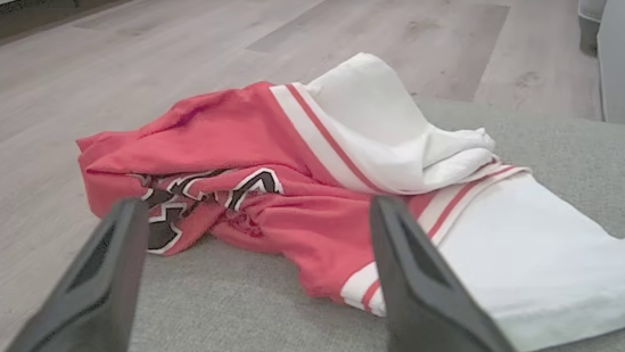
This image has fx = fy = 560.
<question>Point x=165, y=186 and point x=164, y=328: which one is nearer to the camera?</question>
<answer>Point x=164, y=328.</answer>
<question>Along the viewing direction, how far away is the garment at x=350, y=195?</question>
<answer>About 29.2 cm.</answer>
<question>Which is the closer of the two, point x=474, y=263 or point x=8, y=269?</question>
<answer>Point x=474, y=263.</answer>
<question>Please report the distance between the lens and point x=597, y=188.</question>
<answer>About 34.4 cm.</answer>
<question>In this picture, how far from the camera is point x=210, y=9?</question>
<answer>About 223.8 cm.</answer>
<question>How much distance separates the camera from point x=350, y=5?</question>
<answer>About 231.2 cm.</answer>
